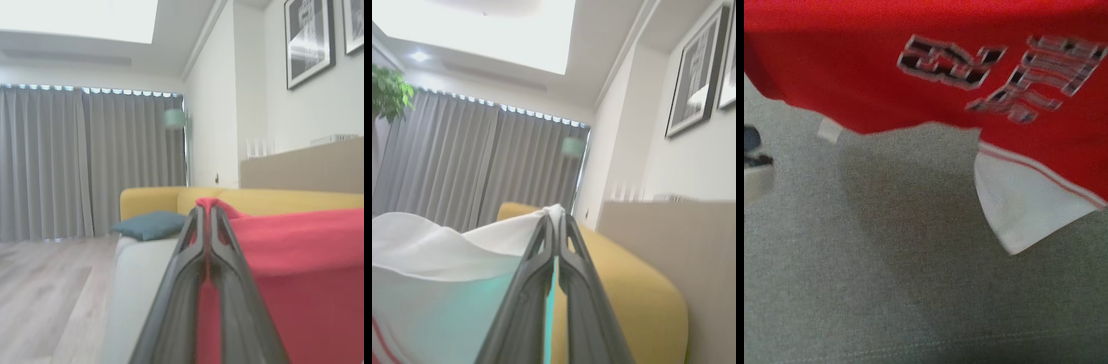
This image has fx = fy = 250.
The distance separating point column 14, row 208 and the teal cushion @ column 152, row 225 is roughly 2.65 m.
Of point column 169, row 40 and the teal cushion @ column 152, row 225, the camera is farther from point column 169, row 40.
The range from the camera to point column 55, row 60 is 3.56 m.
Along the camera's viewing axis, point column 235, row 145 is 2.06 m out.
By my estimate, point column 14, row 208 is 3.45 m from the camera.
The camera is separated from point column 168, row 93 by 3.94 m.
From the viewpoint of this photo, point column 112, row 192 is 3.73 m away.
